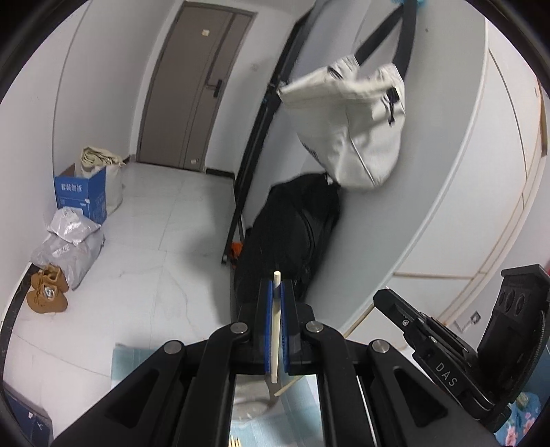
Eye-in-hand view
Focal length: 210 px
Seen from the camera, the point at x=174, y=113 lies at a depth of 1.858 meters.
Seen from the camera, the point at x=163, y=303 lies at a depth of 0.865 meters.
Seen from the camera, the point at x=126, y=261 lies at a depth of 0.958 meters.
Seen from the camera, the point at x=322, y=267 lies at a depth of 0.557 meters.
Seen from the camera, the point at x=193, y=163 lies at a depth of 2.273 meters.
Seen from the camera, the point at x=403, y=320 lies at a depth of 0.137 meters.
